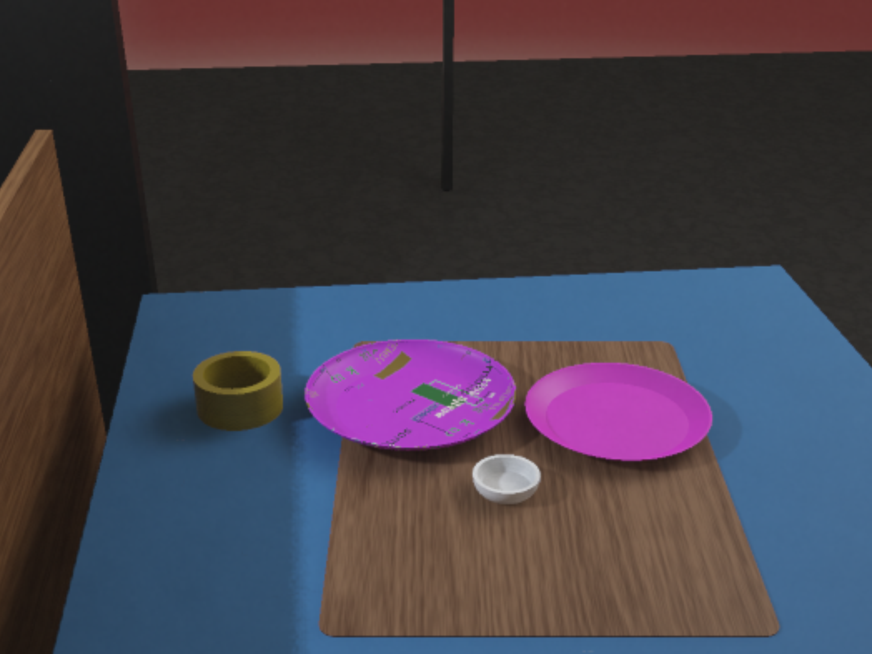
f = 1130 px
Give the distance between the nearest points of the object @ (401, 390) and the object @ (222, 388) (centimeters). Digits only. 2.8
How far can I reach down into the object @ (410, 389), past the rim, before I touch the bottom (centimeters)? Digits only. 2.0
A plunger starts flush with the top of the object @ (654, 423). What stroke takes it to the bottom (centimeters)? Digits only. 1.5
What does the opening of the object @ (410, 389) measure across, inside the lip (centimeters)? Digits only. 23.6
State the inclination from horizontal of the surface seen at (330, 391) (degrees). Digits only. 23
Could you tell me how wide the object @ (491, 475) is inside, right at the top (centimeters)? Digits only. 6.1
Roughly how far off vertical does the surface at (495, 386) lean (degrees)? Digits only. 63
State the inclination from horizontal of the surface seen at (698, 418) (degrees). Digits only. 34
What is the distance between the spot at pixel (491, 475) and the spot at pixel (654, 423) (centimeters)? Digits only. 21.4
